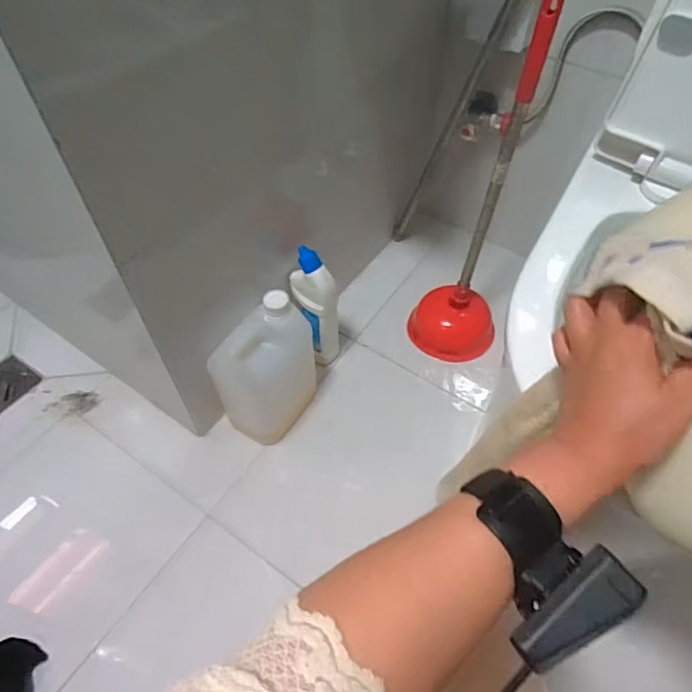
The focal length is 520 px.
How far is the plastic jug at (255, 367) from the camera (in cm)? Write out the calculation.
Opposite edges: (309, 325), (227, 417)
True size ≈ 19.0 cm
Apparent size = √((309 − 227)² + (417 − 325)²) = 123 px
Depth = focal length × true size ÷ apparent size = 520 × 19.0 ÷ 123 = 80.3 cm
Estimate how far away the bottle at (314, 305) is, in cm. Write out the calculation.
Opposite edges: (298, 248), (337, 356)
True size ≈ 19.0 cm
Apparent size = √((337 − 298)² + (356 − 248)²) = 115 px
Depth = focal length × true size ÷ apparent size = 520 × 19.0 ÷ 115 = 85.9 cm
